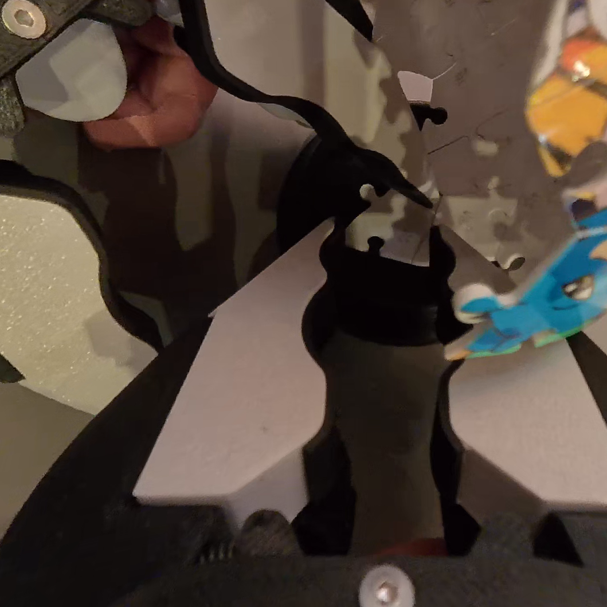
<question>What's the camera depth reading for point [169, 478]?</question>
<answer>7.1 centimetres</answer>
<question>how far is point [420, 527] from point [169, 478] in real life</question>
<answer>9.4 centimetres</answer>
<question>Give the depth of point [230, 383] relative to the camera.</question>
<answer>8.5 centimetres</answer>
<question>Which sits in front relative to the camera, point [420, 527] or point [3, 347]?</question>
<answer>point [3, 347]</answer>
